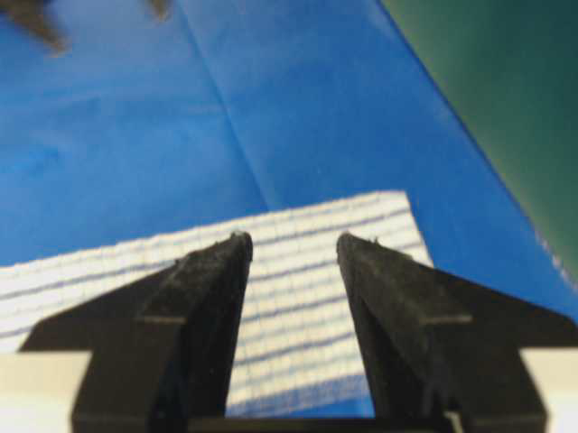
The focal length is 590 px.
Between point x=365, y=246 and point x=504, y=79, the greater distance from the camera belongs to point x=504, y=79.
Between point x=413, y=21 and point x=390, y=174, the lens is nearest to point x=390, y=174.
Point x=434, y=152 lies at roughly 465 millimetres from the camera.
